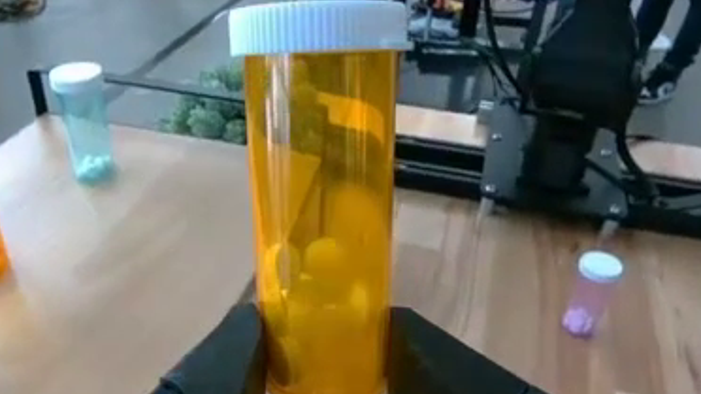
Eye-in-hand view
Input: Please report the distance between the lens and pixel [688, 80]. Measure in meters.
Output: 3.064
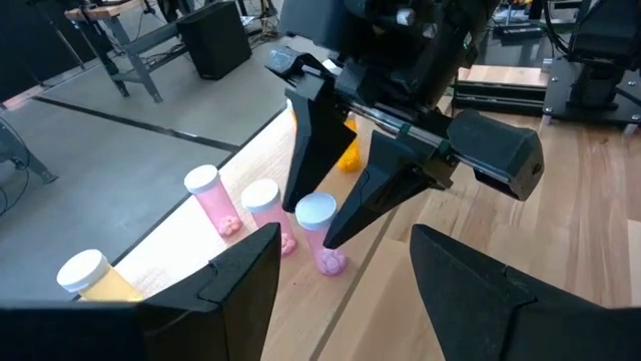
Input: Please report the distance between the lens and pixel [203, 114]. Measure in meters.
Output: 2.745
